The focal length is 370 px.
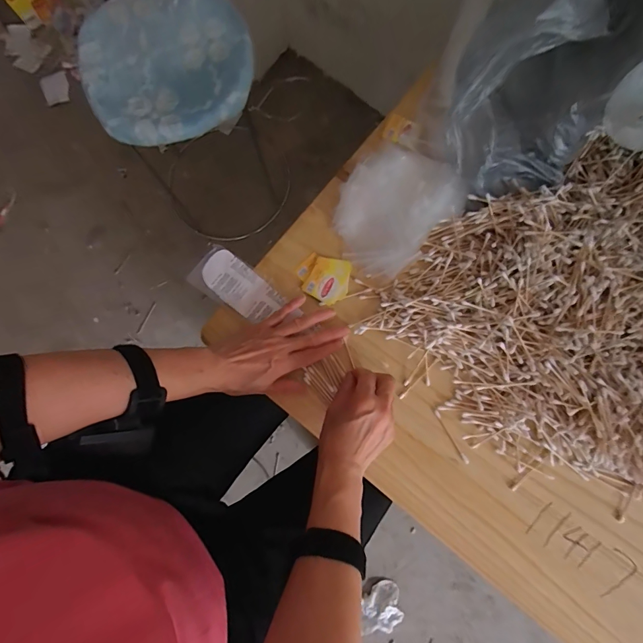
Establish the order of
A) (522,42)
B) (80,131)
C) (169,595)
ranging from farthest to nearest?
(80,131), (522,42), (169,595)

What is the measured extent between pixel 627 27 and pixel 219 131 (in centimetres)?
90.6

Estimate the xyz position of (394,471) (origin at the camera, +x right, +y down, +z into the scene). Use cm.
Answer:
(8.7, 17.9, 44.1)

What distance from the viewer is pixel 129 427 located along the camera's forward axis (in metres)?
0.358

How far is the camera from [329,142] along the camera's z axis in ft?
3.354

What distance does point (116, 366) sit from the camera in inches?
12.90

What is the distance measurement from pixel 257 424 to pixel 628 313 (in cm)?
47.1

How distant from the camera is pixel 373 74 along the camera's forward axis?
39.94 inches

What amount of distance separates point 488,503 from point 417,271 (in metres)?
0.293

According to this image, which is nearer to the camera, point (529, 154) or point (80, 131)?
point (529, 154)

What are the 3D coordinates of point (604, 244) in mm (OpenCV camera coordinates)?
(339, -92, 444)

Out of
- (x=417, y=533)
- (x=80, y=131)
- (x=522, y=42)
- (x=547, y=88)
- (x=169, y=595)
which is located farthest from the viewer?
(x=80, y=131)

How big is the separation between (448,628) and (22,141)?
1656 millimetres

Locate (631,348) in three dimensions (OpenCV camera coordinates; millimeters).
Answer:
(368, 32, 439)

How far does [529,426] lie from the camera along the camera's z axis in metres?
0.441

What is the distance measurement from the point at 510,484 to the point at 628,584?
16.1cm

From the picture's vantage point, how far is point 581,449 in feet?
1.442

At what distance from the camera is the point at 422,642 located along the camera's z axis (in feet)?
2.720

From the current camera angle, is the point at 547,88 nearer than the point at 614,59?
No

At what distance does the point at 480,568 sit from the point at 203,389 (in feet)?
1.240

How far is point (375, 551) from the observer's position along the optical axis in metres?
0.869

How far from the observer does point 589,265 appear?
17.08 inches

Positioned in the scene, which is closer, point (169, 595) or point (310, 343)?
point (169, 595)
